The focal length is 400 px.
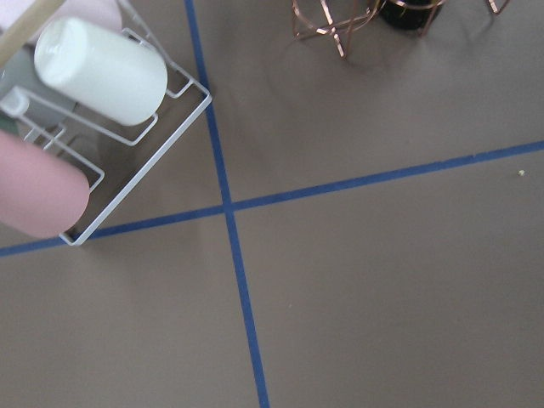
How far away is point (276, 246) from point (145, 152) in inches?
6.79

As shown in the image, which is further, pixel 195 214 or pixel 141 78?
pixel 195 214

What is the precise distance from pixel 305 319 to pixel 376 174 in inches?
6.41

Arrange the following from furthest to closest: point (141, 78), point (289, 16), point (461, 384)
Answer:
point (289, 16) > point (461, 384) > point (141, 78)

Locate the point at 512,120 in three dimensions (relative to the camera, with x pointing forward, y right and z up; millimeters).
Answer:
(402, 245, 88)

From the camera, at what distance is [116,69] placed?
29.7cm

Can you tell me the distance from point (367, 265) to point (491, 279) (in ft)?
0.40

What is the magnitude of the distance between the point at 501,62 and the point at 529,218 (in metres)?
0.16

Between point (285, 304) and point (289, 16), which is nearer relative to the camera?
point (285, 304)

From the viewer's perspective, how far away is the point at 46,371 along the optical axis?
40.5 centimetres

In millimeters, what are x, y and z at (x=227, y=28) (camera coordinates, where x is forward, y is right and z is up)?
(434, -49, 195)

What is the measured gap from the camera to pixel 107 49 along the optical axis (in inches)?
11.40

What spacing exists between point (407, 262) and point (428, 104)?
0.17 m

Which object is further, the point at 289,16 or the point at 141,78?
the point at 289,16

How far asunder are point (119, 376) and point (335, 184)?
29.4 centimetres

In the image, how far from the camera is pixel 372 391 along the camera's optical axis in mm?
383

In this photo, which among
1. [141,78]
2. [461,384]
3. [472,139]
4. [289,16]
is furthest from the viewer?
[289,16]

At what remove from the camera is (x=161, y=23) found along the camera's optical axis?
43.7cm

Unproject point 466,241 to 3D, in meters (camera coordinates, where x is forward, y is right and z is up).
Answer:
(0.393, 0.192, -0.035)

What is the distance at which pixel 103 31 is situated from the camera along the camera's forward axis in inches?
11.38

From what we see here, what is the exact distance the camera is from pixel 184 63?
43.0cm

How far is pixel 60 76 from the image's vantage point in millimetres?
282

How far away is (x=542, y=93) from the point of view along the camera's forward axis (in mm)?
403
